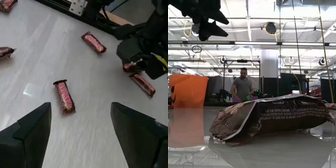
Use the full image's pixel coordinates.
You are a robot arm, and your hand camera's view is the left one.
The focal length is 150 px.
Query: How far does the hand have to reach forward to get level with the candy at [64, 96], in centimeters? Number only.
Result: 23.3
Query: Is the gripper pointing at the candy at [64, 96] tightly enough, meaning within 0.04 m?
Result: No.
